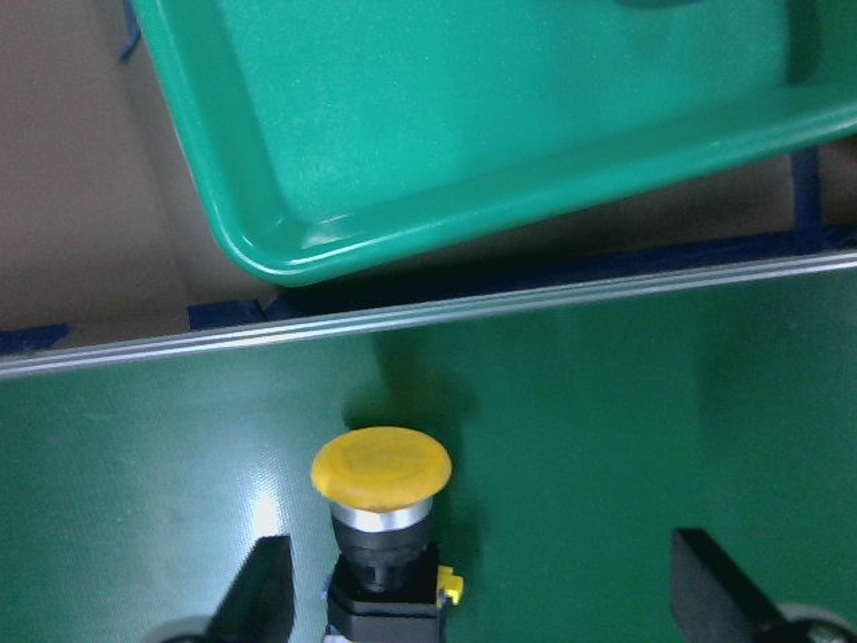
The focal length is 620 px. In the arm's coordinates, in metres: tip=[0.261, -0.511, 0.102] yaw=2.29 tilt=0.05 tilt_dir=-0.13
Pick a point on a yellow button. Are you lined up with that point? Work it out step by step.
Yellow button: pixel (379, 469)
Spot straight below the gripper: (473, 490)
Gap right in the picture ≈ -0.026 m
Gap up in the picture ≈ 0.016 m
Picture right, in the arm's axes = (cos(yaw), sin(yaw)) = (cos(2.29), sin(2.29)) = (-0.659, 0.752)
Picture up, in the arm's axes = (-sin(yaw), cos(yaw)) = (-0.752, -0.659)
Move = gap right × picture right + gap up × picture up = -0.026 × (-0.659, 0.752) + 0.016 × (-0.752, -0.659) = (0.005, -0.030) m
Target = tip + move = (0.261, -0.511) + (0.005, -0.030) = (0.266, -0.541) m
Distance to move = √(0.005² + (-0.030)²) = 0.030 m
Lined up (within 0.02 m)? 0.030 ≥ 0.02, so no
